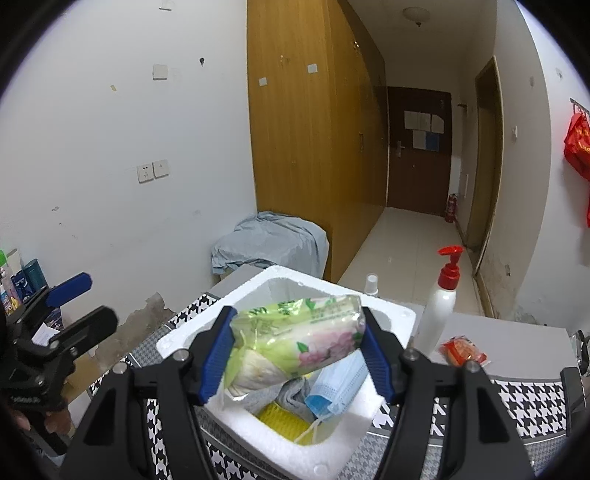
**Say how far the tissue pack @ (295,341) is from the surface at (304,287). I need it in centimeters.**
Roughly 14.8cm

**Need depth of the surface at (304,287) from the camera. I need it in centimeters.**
Roughly 24.8cm

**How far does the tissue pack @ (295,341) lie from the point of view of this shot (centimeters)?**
Roughly 10.0cm

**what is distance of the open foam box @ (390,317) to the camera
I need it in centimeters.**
Roughly 18.8cm

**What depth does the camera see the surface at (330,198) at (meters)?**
Roughly 1.336m

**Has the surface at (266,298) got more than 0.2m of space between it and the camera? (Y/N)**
Y

